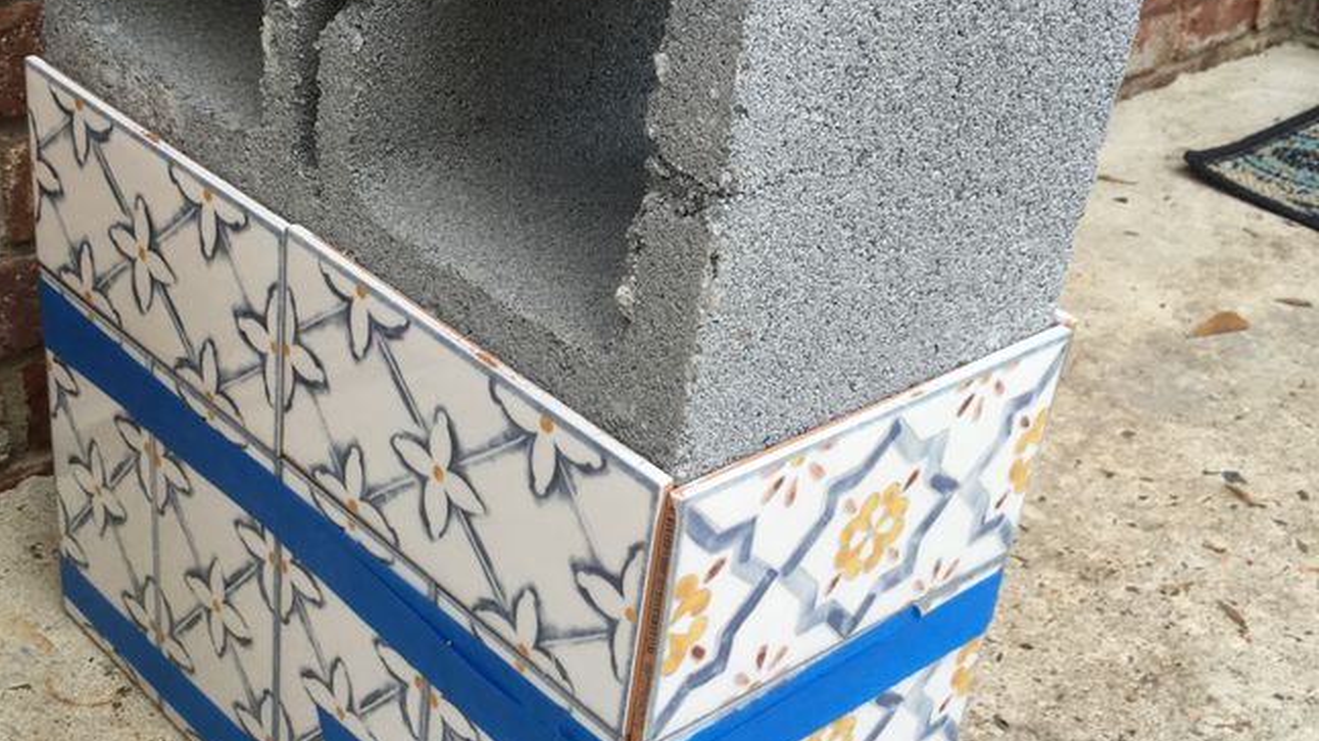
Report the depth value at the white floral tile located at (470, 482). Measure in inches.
34.3 inches
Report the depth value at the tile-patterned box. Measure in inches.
34.5 inches
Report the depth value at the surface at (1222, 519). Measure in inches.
51.5 inches
